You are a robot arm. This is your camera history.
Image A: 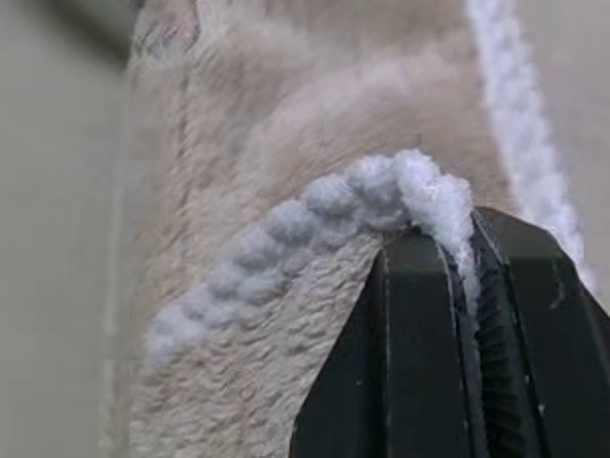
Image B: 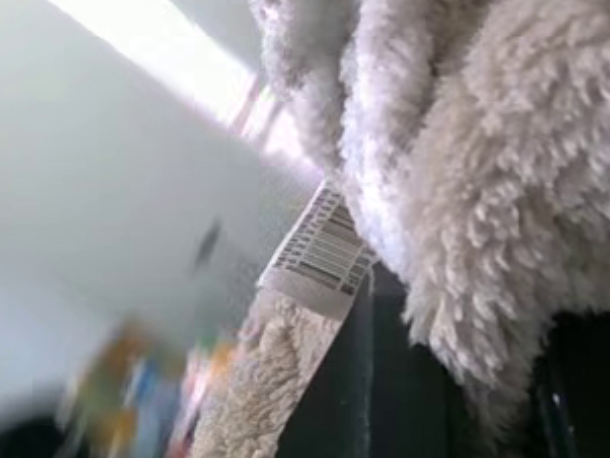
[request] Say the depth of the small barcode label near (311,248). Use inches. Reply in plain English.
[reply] About 4.0 in.
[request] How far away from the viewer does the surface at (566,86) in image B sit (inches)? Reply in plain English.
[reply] The surface at (566,86) in image B sits about 2.4 in away.
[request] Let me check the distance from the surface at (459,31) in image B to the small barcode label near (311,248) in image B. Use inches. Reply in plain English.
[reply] Approximately 1.4 in.
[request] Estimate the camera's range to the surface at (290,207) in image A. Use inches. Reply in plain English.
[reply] Looks like 4.4 in.
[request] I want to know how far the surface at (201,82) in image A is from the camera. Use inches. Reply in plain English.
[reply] Its depth is about 7.0 in.
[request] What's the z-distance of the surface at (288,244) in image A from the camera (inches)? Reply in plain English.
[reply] Approximately 4.3 in.
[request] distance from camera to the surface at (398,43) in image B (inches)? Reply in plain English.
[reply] Maybe 3.0 in.
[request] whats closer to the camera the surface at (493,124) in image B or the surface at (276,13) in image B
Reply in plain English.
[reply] The surface at (493,124) in image B is in front.
